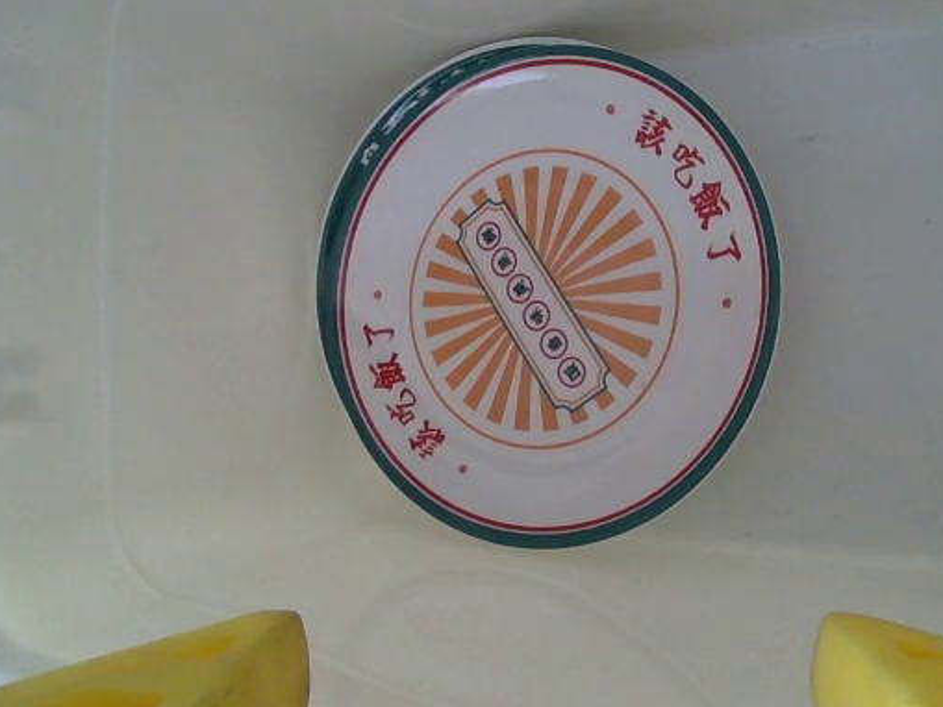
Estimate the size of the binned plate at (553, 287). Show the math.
Physical size ≈ 17.9 cm
Opposite edges: (549, 41), (549, 546)
Size in pixels = 546 - 41 = 505 px
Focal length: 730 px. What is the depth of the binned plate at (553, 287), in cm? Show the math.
Depth = focal length × physical size / size in pixels = 730 × 17.9 / 505 = 25.9 cm
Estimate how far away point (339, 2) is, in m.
0.249
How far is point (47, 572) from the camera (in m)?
0.204
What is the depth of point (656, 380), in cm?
25.3
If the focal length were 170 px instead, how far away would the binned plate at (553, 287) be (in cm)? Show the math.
Depth = focal length × physical size / size in pixels = 170 × 17.9 / 505 = 6.0 cm
